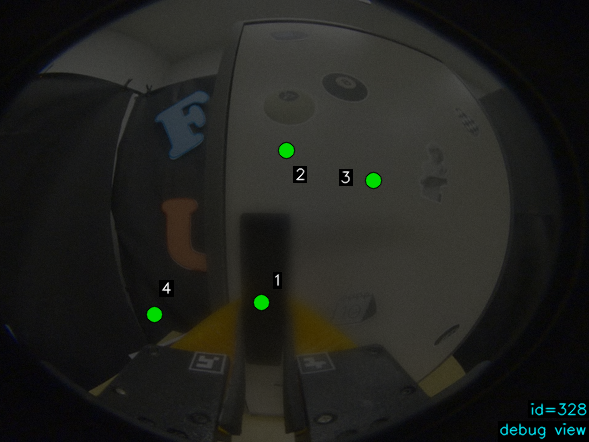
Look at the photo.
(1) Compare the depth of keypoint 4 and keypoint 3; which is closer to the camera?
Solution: keypoint 3
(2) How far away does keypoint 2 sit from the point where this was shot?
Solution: approx. 15.5 centimetres
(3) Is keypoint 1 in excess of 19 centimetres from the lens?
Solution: no
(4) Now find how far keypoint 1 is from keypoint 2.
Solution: approx. 13.2 centimetres
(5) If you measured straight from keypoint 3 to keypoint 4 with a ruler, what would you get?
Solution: approx. 96.9 centimetres
